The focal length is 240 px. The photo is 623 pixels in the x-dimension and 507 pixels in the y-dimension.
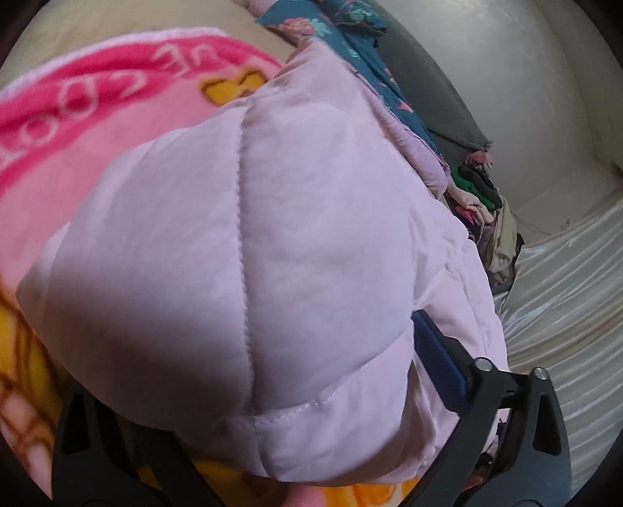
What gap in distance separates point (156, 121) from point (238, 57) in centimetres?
20.1

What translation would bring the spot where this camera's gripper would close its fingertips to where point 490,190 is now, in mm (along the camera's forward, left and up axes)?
(1225, -1317, 453)

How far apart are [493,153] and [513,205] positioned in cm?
66.1

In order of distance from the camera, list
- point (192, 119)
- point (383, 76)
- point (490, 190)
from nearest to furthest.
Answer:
point (192, 119) → point (383, 76) → point (490, 190)

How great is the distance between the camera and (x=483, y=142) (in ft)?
4.727

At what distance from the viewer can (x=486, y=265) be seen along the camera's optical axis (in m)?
1.362

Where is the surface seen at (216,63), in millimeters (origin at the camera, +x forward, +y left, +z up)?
(199, 108, 211)

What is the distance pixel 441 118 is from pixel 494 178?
884mm

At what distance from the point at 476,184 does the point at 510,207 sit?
40.79 inches

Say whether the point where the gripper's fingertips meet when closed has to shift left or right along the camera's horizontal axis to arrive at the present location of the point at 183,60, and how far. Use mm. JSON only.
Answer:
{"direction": "left", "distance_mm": 129}

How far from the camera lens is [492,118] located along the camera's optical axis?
54.50 inches

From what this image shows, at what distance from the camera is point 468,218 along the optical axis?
4.423 feet

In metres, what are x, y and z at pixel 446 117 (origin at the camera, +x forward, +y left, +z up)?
(1.395, -1.024, 0.977)

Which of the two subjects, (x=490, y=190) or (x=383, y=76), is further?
(x=490, y=190)

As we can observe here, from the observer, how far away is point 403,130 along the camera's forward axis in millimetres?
908

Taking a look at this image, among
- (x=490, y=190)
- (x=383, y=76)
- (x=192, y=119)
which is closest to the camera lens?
(x=192, y=119)

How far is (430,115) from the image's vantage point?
4.594 feet

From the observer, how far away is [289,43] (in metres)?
0.680

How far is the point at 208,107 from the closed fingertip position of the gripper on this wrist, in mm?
188

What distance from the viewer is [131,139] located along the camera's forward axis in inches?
4.25

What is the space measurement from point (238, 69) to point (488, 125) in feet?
7.208

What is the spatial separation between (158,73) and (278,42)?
711mm

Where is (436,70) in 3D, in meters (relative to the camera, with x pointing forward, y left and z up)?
(1.244, -0.955, 1.343)

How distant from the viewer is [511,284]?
139.7cm
